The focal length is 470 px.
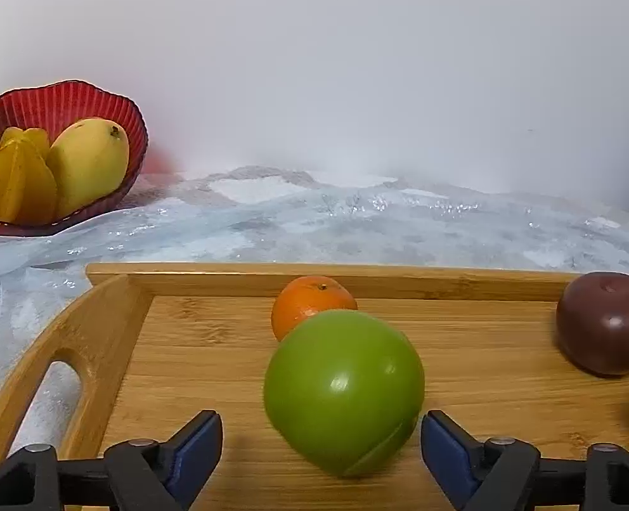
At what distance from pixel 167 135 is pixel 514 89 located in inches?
17.33

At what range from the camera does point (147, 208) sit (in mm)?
363

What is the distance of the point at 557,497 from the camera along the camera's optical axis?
0.274 ft

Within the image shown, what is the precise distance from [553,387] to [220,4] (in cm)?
50.5

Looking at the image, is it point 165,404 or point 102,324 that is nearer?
point 165,404

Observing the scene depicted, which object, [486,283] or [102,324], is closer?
[102,324]

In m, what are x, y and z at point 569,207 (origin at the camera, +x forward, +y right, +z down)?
(0.536, 0.320, -0.067)

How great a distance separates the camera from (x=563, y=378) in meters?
0.22

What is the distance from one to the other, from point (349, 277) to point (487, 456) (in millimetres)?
179

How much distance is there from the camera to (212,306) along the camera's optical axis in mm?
264

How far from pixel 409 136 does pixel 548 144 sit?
19.8cm

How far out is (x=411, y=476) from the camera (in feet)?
0.56

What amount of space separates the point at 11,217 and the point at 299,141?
0.35m

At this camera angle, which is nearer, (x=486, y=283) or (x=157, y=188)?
(x=486, y=283)

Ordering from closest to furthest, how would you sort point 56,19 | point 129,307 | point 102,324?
1. point 102,324
2. point 129,307
3. point 56,19

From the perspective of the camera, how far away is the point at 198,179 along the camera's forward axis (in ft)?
1.69

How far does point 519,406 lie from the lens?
203mm

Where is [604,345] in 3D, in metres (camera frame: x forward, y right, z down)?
(0.208, 0.149, 0.043)

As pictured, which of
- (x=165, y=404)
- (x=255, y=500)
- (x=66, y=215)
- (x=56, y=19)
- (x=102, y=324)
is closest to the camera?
(x=255, y=500)

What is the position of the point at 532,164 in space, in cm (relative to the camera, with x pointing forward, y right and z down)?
(59.0, 29.5, -13.0)

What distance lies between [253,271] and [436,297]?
0.360 ft

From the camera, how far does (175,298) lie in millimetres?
269

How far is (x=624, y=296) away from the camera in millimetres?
212
